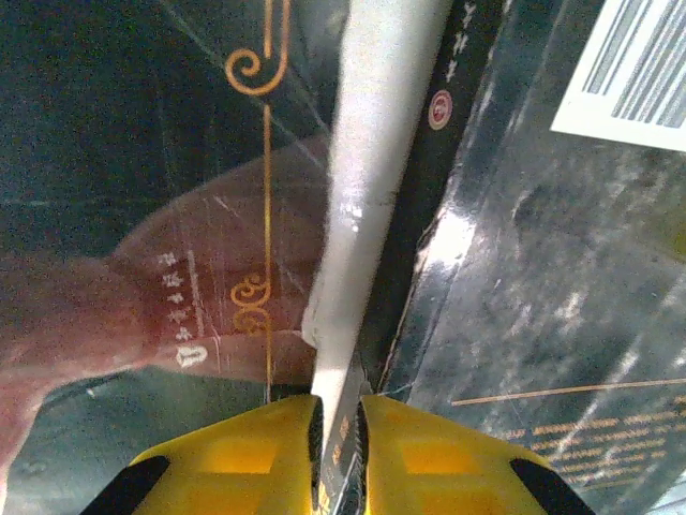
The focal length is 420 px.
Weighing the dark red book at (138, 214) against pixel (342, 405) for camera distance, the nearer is the dark red book at (138, 214).
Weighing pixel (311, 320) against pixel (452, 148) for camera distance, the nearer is pixel (452, 148).
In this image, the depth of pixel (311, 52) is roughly 6.1 cm.
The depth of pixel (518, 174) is 6.9 cm.
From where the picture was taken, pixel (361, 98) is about 6.8 cm away.
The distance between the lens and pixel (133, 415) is 8.1 cm.
